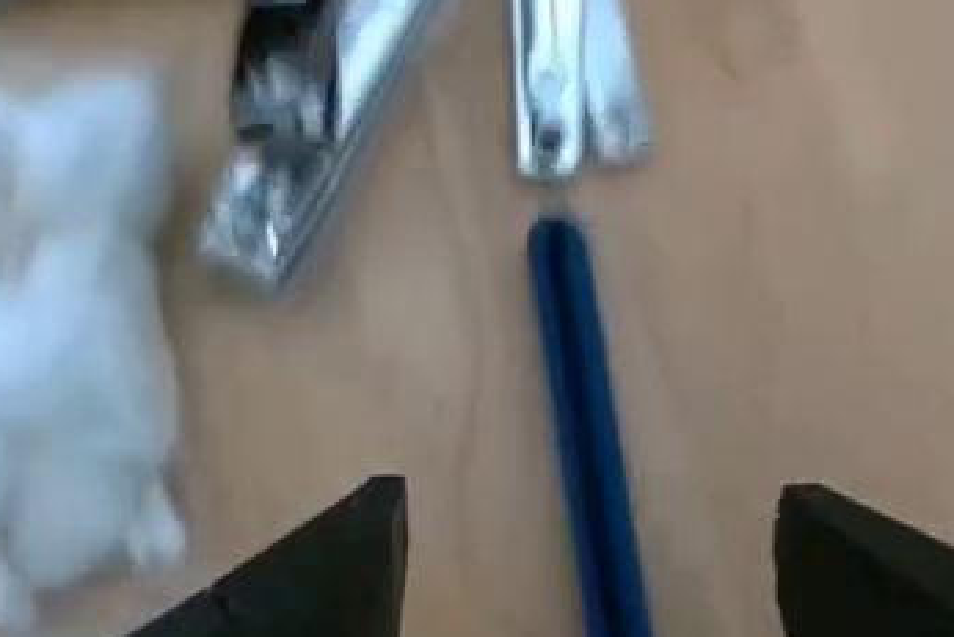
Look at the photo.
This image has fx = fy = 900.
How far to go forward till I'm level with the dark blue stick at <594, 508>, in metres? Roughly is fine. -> 0.03
